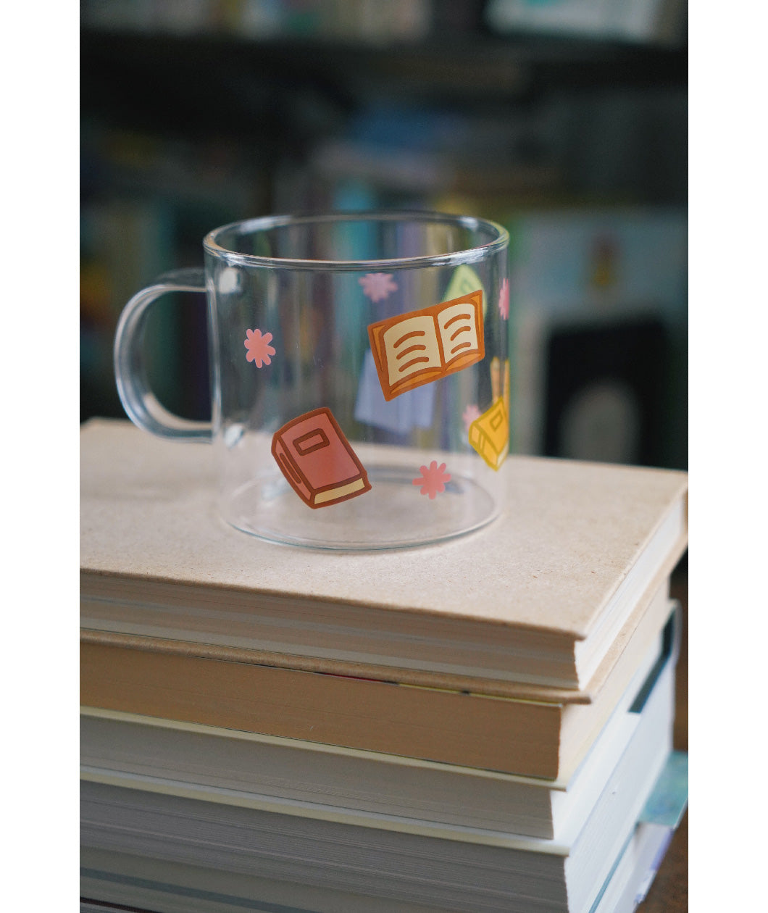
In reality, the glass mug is 11.4 centimetres wide.
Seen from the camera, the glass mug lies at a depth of 45.4 centimetres.
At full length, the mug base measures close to 7.9 centimetres.
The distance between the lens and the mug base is 46.6 centimetres.
